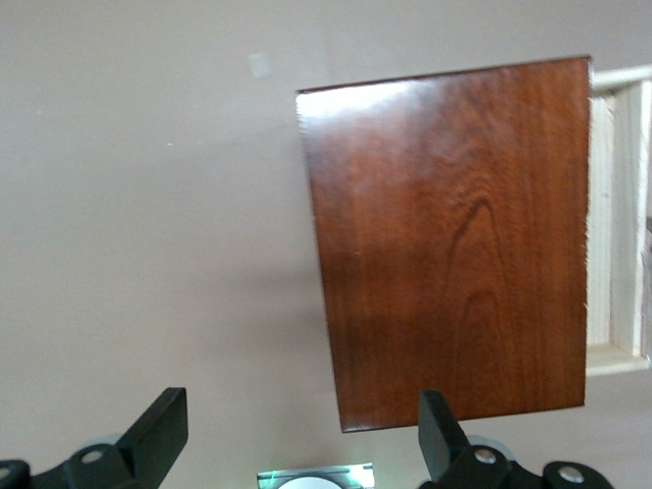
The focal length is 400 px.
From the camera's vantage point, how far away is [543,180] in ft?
1.177

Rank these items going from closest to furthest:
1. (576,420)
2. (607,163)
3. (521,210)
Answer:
(521,210)
(607,163)
(576,420)

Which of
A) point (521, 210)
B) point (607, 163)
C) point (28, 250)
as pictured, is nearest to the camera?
point (521, 210)

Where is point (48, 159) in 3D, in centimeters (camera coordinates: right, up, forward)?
(-40.1, 12.8, 55.9)

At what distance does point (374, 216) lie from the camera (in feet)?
1.205

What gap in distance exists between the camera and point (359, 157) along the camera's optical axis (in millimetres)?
356

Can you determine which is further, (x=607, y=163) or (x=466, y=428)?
(x=466, y=428)

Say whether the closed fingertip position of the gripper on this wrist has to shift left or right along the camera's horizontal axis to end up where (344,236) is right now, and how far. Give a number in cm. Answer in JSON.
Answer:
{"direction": "right", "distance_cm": 2.5}

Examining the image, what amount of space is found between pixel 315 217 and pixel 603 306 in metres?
0.378

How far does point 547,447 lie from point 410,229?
0.540 m

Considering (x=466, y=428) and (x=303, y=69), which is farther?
(x=466, y=428)

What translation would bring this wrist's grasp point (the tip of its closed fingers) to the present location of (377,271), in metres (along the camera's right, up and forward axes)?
(0.056, 0.041, 0.214)

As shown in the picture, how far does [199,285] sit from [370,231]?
33.5 cm

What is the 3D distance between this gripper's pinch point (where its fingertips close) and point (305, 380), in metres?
0.489

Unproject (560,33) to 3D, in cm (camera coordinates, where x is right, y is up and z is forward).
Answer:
(31.0, 28.9, 52.4)

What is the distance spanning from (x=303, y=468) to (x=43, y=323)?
47.9 cm

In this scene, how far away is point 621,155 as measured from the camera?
43.2cm

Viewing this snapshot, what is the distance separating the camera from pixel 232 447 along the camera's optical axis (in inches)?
25.83

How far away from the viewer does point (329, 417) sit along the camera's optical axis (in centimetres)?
64.3

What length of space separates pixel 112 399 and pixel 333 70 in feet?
2.017

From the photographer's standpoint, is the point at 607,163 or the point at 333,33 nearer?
the point at 607,163

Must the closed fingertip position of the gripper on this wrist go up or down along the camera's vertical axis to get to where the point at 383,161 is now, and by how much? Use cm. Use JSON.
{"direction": "up", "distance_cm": 14.1}

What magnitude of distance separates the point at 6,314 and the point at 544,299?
0.748 m

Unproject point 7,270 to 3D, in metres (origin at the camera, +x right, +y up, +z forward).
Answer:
(-0.488, -0.033, 0.594)

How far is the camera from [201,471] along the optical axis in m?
0.666

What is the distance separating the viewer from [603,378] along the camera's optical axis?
630 mm

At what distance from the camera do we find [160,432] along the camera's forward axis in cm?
12.7
